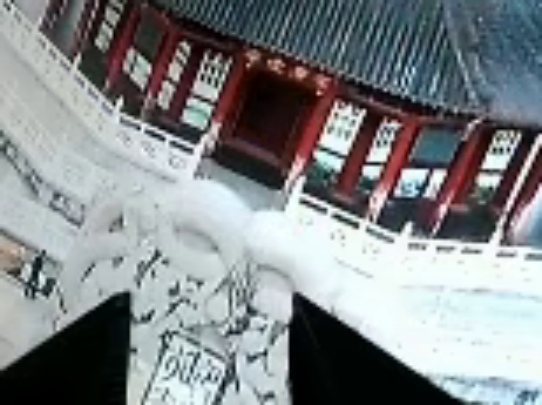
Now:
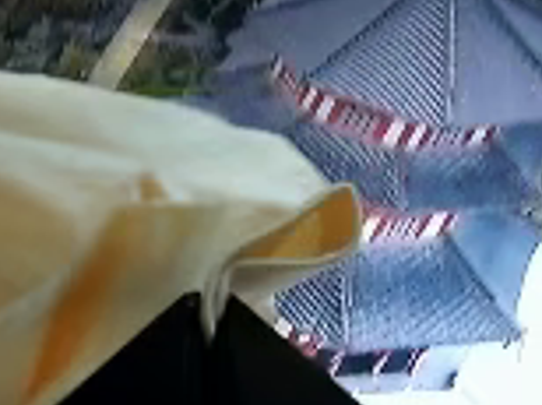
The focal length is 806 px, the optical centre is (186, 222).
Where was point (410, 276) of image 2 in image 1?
out of view
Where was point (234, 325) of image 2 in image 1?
on the gripper
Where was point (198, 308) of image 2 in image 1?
on the gripper
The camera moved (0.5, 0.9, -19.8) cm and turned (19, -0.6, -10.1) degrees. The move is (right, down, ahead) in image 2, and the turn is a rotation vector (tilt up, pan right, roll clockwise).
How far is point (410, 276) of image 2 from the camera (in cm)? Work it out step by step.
In image 1: out of view, so can't triangulate
Depth by eye ≈ 50.2 cm
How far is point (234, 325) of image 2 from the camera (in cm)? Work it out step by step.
In image 1: it moves with the camera, so can't triangulate
Depth by eye ≈ 14.7 cm
